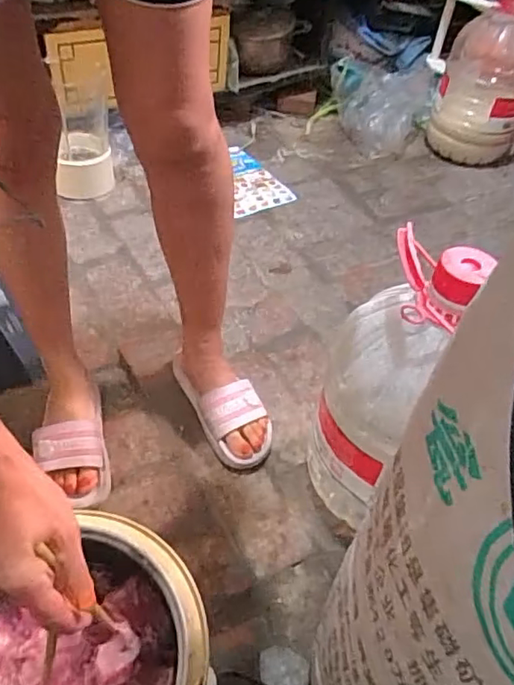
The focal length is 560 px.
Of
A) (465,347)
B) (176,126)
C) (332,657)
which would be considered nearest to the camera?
(465,347)

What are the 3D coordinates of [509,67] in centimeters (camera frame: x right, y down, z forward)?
(62.3, -67.9, 140.8)

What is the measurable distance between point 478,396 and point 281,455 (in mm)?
624

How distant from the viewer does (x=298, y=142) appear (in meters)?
1.50

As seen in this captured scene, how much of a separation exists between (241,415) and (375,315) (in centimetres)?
29.3

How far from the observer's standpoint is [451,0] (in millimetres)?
1560

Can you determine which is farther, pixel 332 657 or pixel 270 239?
pixel 270 239

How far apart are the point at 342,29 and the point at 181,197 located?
1116mm

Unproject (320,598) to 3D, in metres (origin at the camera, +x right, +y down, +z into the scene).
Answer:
(0.082, 0.331, 0.717)

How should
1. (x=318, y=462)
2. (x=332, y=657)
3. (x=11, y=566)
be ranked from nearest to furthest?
(x=11, y=566) → (x=332, y=657) → (x=318, y=462)

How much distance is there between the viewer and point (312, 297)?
3.594 feet

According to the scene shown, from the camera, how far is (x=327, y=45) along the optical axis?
1557 millimetres

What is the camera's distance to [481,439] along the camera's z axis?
245mm

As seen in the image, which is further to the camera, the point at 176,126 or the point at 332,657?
the point at 176,126

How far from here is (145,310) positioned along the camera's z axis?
1.04 metres

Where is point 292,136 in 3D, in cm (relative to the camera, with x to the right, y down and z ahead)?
(9.4, -55.3, 152.5)

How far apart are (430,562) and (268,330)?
76.2 cm

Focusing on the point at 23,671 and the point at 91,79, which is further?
the point at 91,79

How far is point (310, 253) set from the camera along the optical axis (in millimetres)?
1194

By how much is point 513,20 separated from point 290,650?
138.8cm

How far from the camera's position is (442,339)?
567 mm

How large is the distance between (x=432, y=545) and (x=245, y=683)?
1.503 ft

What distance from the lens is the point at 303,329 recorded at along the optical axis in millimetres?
1039
